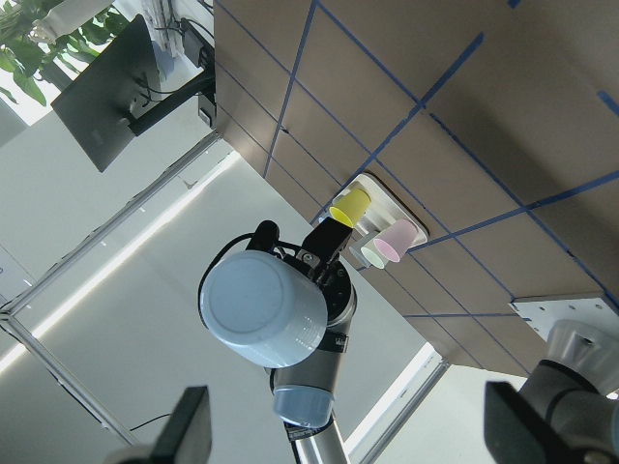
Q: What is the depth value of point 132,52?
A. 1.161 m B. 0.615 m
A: A.
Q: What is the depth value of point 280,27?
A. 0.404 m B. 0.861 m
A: B.
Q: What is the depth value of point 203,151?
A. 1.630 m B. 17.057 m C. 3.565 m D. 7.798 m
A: A.
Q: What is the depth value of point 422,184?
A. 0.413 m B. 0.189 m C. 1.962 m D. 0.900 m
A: D.
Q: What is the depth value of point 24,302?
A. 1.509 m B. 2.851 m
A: A.
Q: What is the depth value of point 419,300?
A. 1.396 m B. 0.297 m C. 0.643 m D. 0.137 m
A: A.
